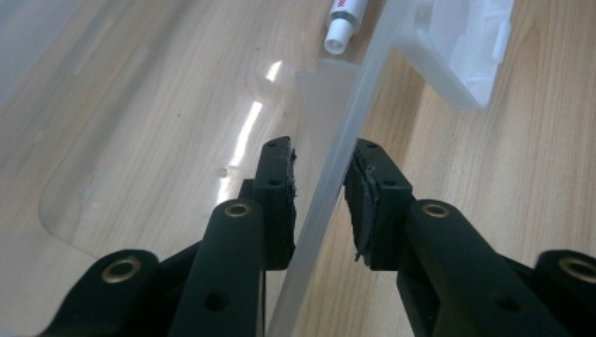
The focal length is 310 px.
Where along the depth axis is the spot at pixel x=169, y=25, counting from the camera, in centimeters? About 22.5 centimeters.
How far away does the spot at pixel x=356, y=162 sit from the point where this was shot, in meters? I'd say 0.100 meters.
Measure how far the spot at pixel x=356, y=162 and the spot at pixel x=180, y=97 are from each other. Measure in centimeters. Best guess: 14.9 centimeters.
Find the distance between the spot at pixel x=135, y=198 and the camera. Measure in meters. Estimated at 0.183 meters.
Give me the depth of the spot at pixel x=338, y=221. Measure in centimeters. 16.6 centimeters, roughly.
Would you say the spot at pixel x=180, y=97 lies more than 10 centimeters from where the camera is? yes
